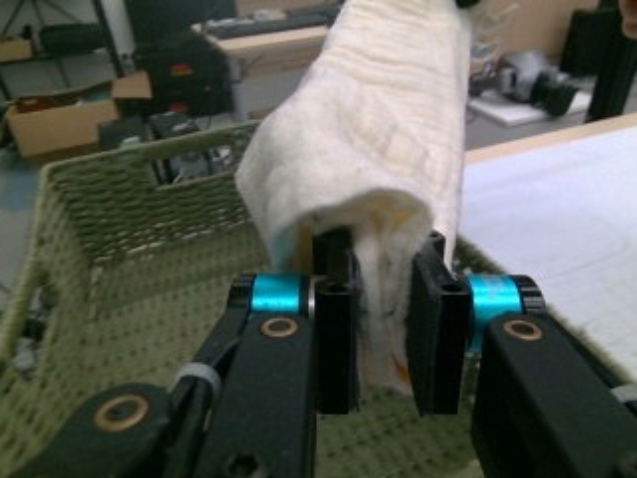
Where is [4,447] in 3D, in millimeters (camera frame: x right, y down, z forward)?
(-144, 96, 202)

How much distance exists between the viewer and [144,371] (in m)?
0.341

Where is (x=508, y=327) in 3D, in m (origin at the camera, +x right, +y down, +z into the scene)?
(0.031, 0.015, 0.070)

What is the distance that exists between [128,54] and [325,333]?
3137mm

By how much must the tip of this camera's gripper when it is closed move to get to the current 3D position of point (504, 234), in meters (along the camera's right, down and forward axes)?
(0.188, -0.013, 0.347)

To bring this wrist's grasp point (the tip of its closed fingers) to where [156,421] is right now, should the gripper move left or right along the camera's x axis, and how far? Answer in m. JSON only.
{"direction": "left", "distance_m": 0.034}

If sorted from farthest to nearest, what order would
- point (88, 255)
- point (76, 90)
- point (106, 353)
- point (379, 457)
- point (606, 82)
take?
point (76, 90)
point (606, 82)
point (88, 255)
point (106, 353)
point (379, 457)

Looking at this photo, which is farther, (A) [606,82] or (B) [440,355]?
(A) [606,82]

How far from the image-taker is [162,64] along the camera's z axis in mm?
2570

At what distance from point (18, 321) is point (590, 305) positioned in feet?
1.373

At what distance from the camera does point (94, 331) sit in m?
0.380

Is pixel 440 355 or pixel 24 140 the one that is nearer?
pixel 440 355

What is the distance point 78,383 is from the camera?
1.057 feet

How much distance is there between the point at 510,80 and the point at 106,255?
260.3 cm

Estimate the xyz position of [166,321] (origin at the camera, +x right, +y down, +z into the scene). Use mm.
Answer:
(-133, 73, 384)

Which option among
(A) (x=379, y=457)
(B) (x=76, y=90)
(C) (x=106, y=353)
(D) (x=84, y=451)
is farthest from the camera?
(B) (x=76, y=90)

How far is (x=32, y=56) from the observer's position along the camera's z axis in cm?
247.8

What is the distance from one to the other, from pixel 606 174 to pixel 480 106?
2.162 metres

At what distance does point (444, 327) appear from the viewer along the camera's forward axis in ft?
0.253

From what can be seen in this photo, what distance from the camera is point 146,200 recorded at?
44.4 cm

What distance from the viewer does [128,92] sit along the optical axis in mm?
2383

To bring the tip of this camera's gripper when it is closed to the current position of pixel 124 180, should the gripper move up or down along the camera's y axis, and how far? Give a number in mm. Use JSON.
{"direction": "up", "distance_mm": 64}

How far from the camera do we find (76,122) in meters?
2.269

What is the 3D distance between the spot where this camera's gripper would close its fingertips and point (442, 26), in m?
0.195

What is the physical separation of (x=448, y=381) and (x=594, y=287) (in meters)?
0.378

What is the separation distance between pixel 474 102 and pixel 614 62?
48.64 inches

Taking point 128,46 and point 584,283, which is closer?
point 584,283
